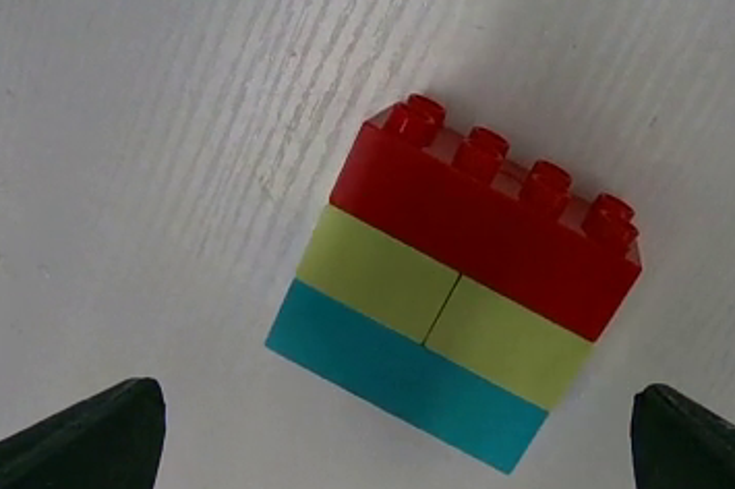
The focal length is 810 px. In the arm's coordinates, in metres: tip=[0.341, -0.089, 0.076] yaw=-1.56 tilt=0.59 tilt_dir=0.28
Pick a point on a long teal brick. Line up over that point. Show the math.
Long teal brick: pixel (326, 336)
Spot straight below the gripper: (419, 346)
Error right in the picture ~ -0.021 m
Error up in the picture ~ 0.000 m
Picture right, in the arm's axes = (cos(yaw), sin(yaw)) = (cos(-1.56), sin(-1.56)) = (0.011, -1.000)
Picture up, in the arm's axes = (-sin(yaw), cos(yaw)) = (1.000, 0.011)
Move = error right * picture right + error up * picture up = -0.021 * (0.011, -1.000) + 0.000 * (1.000, 0.011) = (0.000, 0.021) m
New position = tip + move = (0.341, -0.089) + (0.000, 0.021) = (0.341, -0.068) m
Length of the move = sqrt(0.000**2 + 0.021**2) = 0.021 m
Lined up before moving (within 0.02 m)? 0.021 >= 0.02, so no
